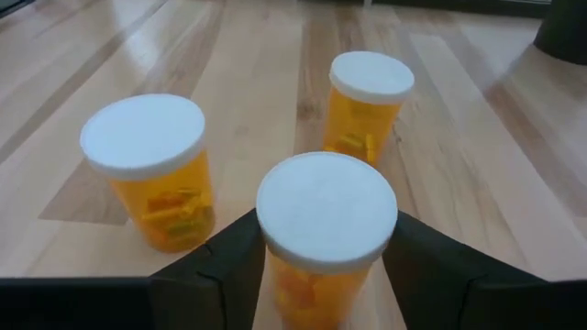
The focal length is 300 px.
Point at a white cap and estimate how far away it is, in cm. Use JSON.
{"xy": [326, 205], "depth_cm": 9.5}
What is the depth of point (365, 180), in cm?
10.2
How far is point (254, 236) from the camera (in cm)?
8.2
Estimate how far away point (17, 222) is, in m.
0.155
